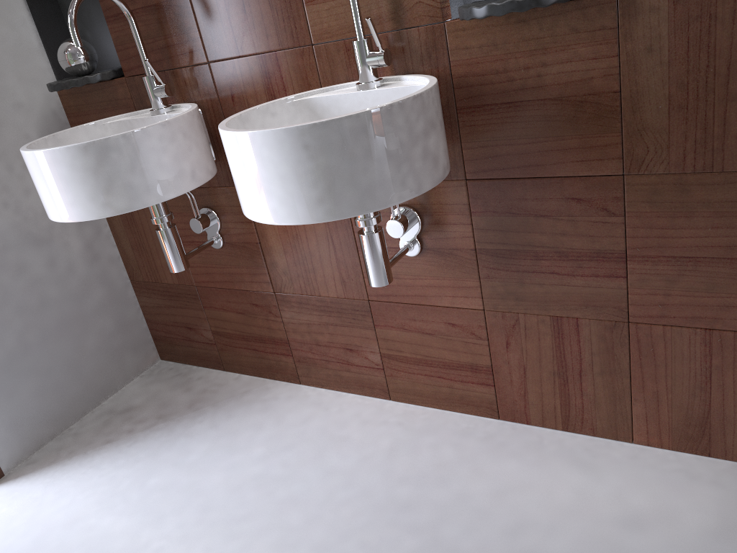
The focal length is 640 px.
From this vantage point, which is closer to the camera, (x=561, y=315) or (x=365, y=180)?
(x=365, y=180)

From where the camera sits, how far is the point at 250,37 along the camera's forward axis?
1.47 metres

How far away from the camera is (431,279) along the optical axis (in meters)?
1.52

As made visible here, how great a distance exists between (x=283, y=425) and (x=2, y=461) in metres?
0.81

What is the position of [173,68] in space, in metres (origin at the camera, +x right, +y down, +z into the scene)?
(-0.50, -0.53, 1.64)

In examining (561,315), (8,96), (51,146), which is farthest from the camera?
(8,96)

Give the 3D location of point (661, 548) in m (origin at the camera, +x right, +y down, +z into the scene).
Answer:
(0.55, 0.51, 1.19)

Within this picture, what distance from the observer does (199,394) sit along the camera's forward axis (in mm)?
2010

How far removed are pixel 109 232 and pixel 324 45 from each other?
3.53 ft

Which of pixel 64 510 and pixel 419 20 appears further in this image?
pixel 64 510

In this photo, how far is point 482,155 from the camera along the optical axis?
1312mm

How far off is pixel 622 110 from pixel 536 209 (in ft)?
0.83

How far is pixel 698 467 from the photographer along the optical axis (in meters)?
1.35

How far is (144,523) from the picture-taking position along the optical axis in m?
1.53

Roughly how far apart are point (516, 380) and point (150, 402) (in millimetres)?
1166

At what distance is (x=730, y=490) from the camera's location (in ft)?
4.19

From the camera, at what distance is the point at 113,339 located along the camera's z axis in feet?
6.90

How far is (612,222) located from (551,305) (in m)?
0.24

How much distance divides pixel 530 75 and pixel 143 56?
96 centimetres

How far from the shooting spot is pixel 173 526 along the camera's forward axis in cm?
150

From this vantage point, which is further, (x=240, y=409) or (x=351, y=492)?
(x=240, y=409)

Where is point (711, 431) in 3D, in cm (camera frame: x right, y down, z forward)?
(72, 32, 134)

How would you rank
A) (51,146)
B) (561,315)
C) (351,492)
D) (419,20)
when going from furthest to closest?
1. (51,146)
2. (351,492)
3. (561,315)
4. (419,20)
